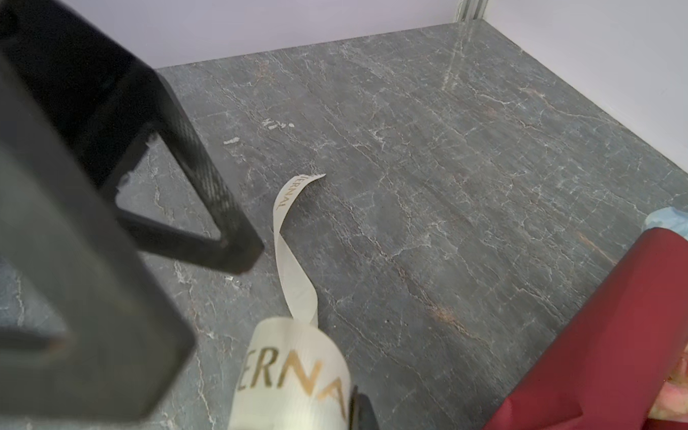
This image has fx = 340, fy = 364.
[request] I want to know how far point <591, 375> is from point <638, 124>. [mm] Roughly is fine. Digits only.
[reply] 415
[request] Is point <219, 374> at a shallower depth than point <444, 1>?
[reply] Yes.
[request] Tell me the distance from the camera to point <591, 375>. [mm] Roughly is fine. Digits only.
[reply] 169
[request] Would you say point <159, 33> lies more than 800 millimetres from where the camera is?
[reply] No.
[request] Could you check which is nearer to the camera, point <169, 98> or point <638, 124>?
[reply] point <169, 98>
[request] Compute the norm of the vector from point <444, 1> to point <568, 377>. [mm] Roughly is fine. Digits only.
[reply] 617
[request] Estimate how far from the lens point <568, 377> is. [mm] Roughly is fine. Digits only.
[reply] 173
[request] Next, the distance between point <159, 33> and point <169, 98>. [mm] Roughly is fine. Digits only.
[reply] 429
